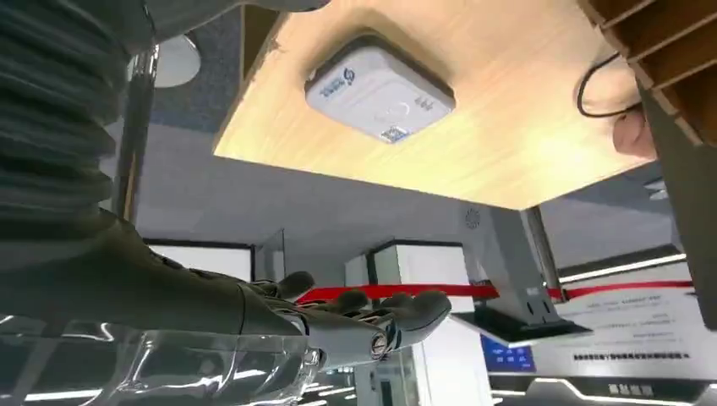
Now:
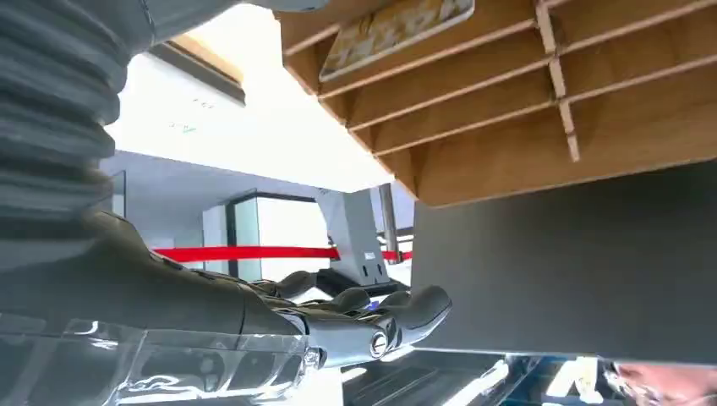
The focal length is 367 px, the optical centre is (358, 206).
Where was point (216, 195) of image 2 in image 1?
[357, 245]
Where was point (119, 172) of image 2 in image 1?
[278, 231]
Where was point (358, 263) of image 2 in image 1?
[521, 300]
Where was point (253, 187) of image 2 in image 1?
[390, 235]
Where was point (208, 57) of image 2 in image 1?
[427, 58]
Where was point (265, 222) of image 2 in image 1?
[406, 266]
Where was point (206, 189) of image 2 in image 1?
[349, 239]
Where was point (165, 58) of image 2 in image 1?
[402, 58]
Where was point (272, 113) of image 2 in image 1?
[469, 114]
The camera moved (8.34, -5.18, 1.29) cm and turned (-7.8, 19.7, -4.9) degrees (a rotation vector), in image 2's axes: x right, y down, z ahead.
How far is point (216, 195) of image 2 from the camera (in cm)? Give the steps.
In image 1: (357, 245)
Lens distortion: small
With the camera's turn undone = (357, 245) rotated by (7.8, -19.7, 4.9) degrees = (224, 189)
Parallax in x = 224 - 216 = 8 px, too small to triangulate
Depth by eye ≈ 337.8 cm
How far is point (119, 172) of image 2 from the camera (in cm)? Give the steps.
In image 1: (278, 231)
Lens distortion: small
With the camera's turn undone = (278, 231) rotated by (7.8, -19.7, 4.9) degrees = (128, 166)
Parallax in x = 128 - 119 = 9 px, too small to triangulate
Depth by eye ≈ 252.0 cm
